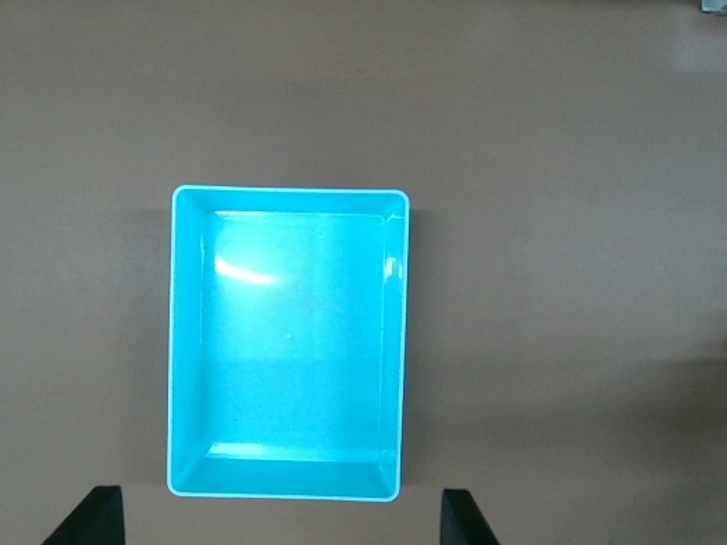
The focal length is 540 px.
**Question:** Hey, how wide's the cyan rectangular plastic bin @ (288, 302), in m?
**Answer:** 0.246m wide.

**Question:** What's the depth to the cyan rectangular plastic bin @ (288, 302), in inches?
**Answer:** About 25.6in from the camera.

